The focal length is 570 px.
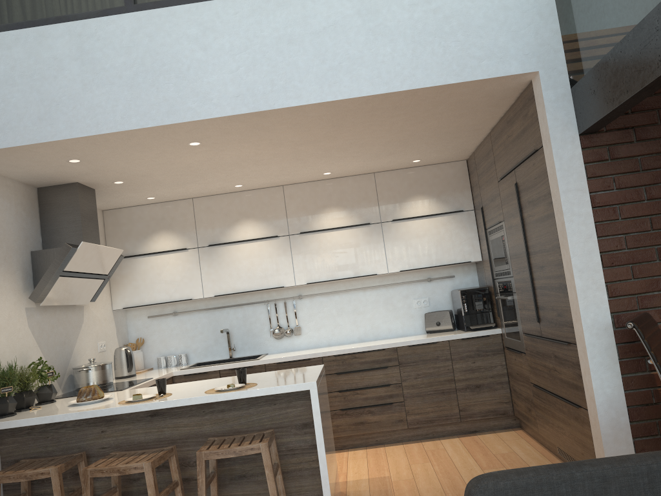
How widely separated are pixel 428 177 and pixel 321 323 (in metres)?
1.72

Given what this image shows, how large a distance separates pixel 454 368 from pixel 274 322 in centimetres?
177

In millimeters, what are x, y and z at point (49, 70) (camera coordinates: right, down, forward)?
(-1647, -1042, 3354)

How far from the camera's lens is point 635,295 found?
311 centimetres

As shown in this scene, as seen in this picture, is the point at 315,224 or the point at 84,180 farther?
the point at 315,224

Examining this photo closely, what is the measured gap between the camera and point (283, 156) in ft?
14.2

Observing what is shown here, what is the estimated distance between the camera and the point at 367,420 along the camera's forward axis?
4.88m

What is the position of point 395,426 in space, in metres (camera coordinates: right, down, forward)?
(0.55, 1.52, 4.86)

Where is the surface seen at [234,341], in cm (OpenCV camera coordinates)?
(-93, 91, 556)

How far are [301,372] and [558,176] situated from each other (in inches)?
75.9

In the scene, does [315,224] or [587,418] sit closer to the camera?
[587,418]

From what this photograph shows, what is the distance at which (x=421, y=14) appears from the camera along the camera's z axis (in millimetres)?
3287

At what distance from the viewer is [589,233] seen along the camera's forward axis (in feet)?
10.3

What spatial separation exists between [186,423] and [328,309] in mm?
2382

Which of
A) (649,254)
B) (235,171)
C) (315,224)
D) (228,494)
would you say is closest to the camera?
(649,254)

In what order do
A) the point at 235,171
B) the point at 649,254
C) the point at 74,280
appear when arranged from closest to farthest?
the point at 649,254
the point at 74,280
the point at 235,171

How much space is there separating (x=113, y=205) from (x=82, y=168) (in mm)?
1334

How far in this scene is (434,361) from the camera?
4.90m

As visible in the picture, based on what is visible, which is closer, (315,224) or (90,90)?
(90,90)

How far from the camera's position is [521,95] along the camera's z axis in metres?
3.57

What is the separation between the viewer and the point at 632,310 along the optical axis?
310cm

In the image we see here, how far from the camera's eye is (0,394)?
3.37m

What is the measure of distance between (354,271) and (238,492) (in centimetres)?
240
